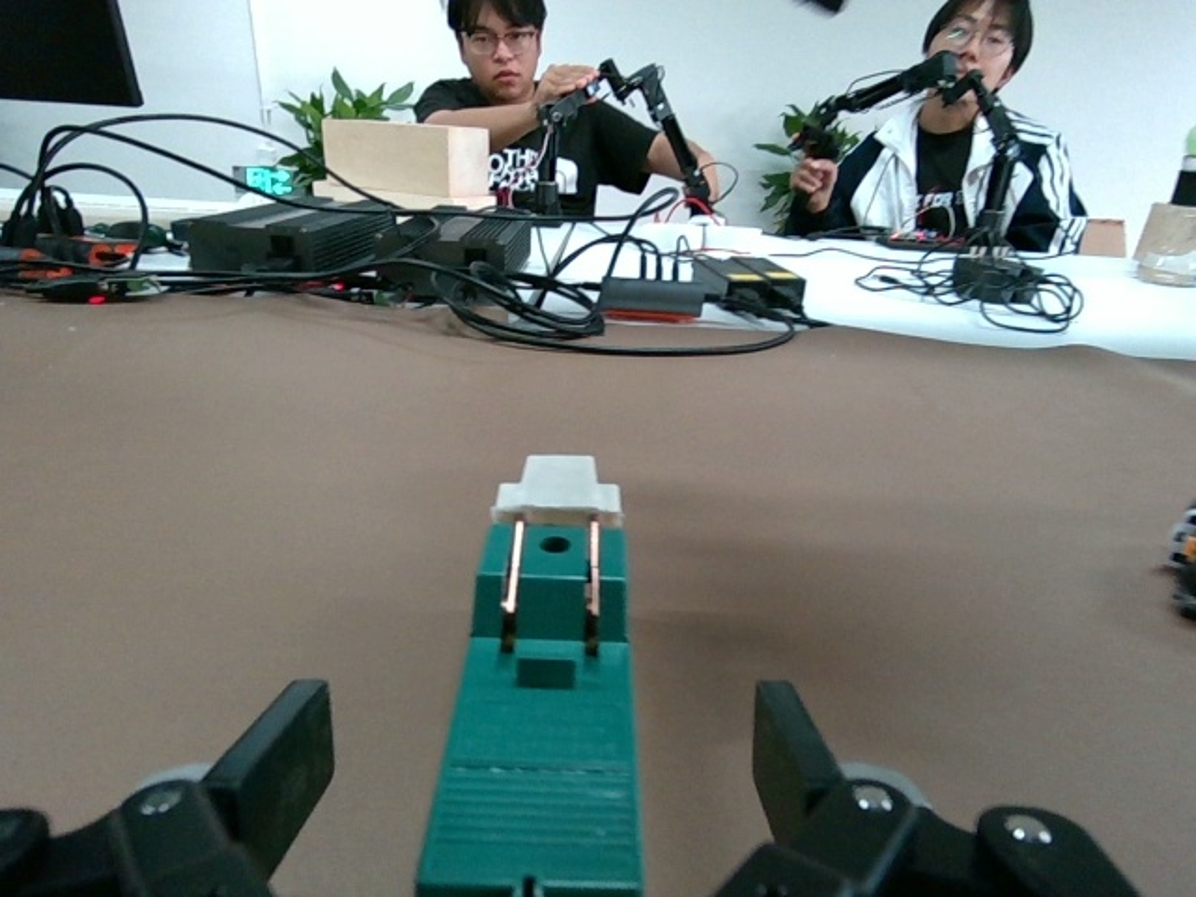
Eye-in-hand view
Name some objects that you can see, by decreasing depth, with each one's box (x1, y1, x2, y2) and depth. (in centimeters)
1. wooden box: [314, 118, 493, 207]; 107.1 cm
2. black power supply: [187, 198, 394, 273]; 67.6 cm
3. black power supply: [374, 209, 533, 299]; 65.2 cm

